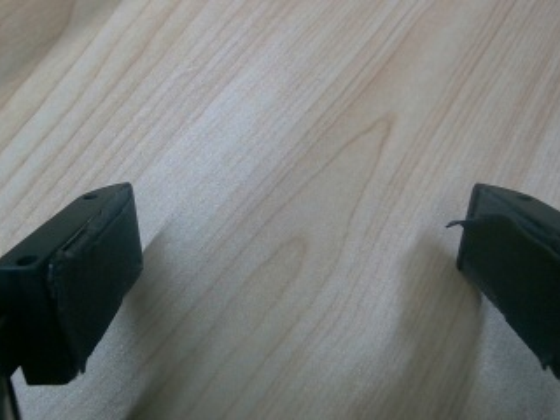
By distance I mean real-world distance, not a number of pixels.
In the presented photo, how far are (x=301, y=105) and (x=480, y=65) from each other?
0.209 feet

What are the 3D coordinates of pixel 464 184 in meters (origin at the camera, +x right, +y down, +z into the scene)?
(0.053, -0.007, 0.110)

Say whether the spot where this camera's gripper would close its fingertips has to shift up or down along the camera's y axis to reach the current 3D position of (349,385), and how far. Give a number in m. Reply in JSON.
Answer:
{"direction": "down", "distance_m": 0.034}

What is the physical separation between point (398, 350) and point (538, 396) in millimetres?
32

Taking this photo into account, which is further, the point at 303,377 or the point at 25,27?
the point at 25,27

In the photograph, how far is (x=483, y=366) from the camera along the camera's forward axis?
9.0 cm

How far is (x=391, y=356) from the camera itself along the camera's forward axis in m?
0.090

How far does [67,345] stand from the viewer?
2.36 inches

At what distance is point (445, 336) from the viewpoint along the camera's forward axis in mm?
92

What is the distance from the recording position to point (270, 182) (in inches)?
4.26

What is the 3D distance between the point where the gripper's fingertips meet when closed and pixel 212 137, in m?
0.040

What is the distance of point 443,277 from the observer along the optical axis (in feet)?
0.323

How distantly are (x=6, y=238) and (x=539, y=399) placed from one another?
138mm

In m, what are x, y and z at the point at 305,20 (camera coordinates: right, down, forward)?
(0.009, -0.068, 0.136)

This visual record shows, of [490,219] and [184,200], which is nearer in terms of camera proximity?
[490,219]

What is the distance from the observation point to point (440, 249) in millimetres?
101

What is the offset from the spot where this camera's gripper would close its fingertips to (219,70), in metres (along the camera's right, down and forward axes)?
(-0.028, -0.053, 0.012)

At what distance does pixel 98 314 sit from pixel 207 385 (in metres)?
0.032

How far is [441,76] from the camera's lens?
0.415 ft

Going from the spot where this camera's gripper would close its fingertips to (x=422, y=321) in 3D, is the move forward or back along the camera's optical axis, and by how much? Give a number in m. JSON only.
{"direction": "back", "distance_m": 0.019}

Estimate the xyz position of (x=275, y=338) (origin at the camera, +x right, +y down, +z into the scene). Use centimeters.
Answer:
(-0.1, 3.1, 9.1)

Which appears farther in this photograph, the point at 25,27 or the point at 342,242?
the point at 25,27

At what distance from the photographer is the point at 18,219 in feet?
0.332

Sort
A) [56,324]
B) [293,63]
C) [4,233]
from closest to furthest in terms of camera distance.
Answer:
[56,324]
[4,233]
[293,63]

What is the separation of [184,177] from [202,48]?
1.99 inches

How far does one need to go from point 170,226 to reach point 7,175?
0.169 feet

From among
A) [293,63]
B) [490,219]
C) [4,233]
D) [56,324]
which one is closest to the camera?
[56,324]
